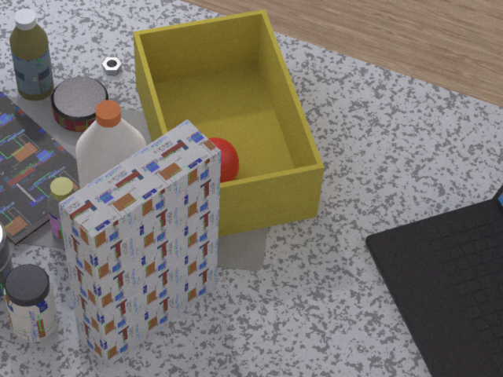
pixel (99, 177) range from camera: 5 feet.
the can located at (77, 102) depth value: 6 feet.
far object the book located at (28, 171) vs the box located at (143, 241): The book.
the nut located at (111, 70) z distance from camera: 6 feet.
